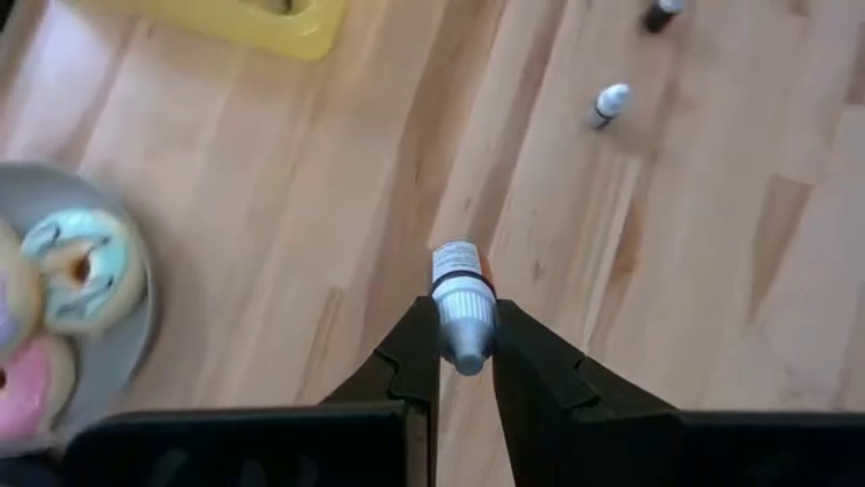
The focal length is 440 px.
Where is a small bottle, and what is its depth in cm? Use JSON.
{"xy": [464, 292], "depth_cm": 10.4}
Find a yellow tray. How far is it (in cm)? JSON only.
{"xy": [295, 34], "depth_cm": 30.2}
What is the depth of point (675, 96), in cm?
32.7
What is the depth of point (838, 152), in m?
0.322
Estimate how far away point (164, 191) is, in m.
0.320
